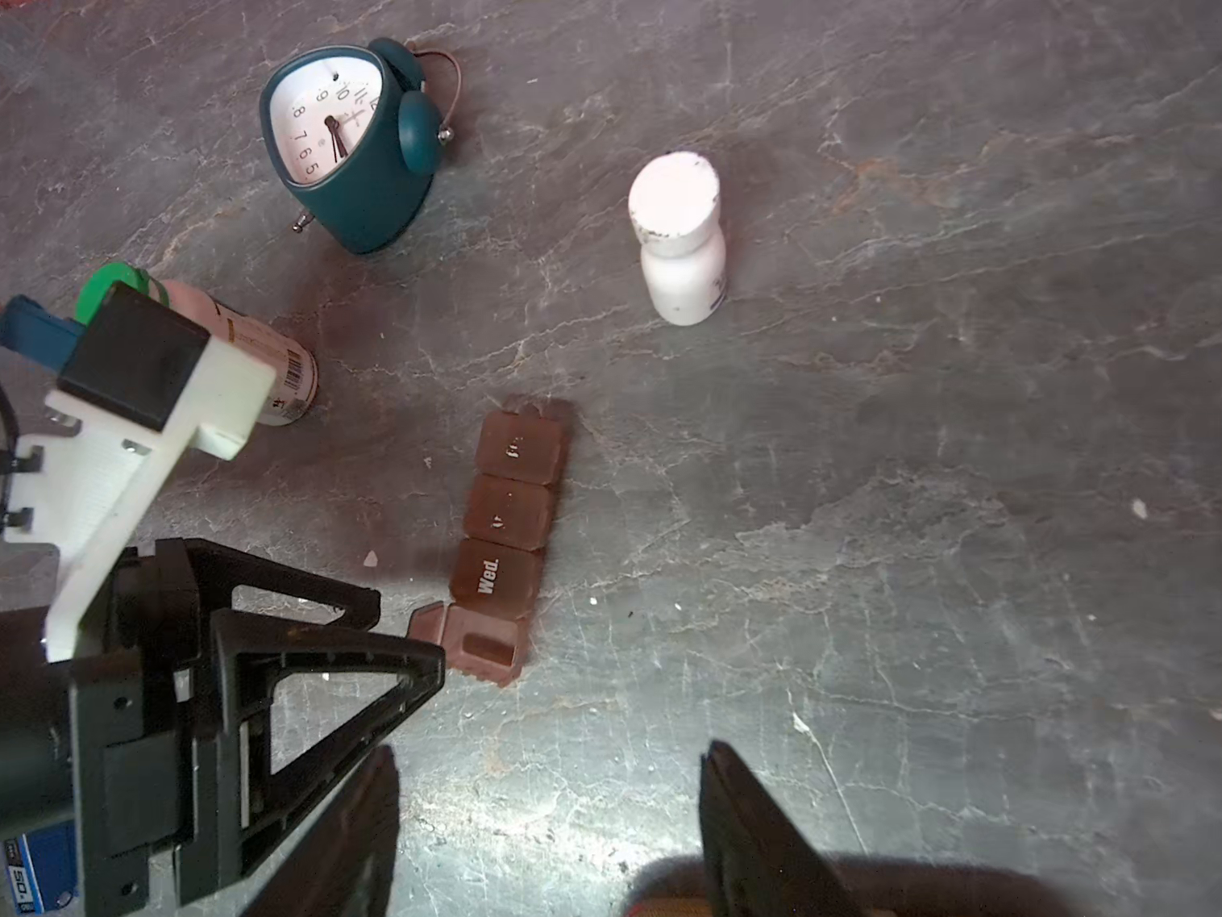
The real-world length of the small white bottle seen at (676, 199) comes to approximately 7.2 centimeters.
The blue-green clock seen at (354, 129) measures 8.8 centimeters across.
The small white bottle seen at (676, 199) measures 3.1 centimeters across.
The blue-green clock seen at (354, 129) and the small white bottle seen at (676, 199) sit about 19.0 centimeters from each other.
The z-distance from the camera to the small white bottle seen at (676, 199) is 19.2 centimeters.
